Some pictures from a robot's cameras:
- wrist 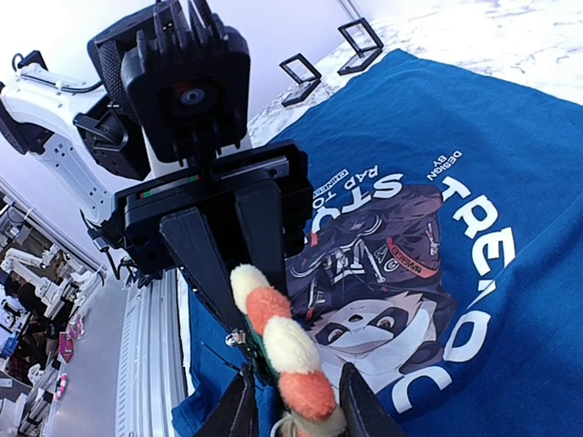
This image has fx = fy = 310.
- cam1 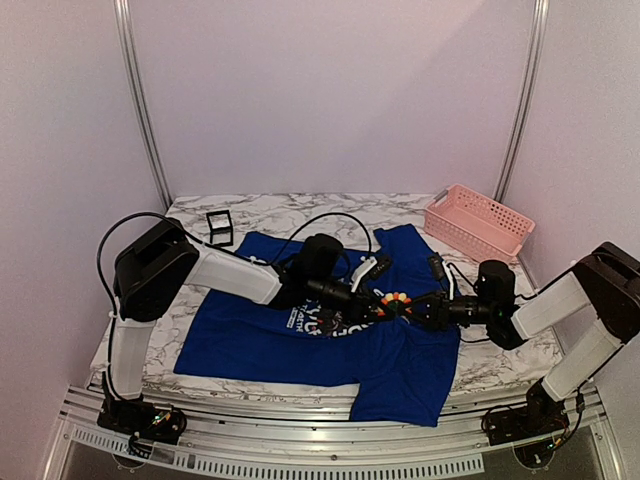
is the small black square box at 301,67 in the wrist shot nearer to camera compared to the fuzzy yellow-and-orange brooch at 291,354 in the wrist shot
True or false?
False
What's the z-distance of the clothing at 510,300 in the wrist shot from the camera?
12.1 centimeters
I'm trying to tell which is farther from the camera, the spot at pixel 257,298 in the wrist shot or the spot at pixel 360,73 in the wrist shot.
The spot at pixel 360,73 in the wrist shot
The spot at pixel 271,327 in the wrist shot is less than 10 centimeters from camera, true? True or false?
True
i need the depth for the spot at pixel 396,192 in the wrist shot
24.7 centimeters
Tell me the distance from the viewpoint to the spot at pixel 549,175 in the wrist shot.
15.5 centimeters
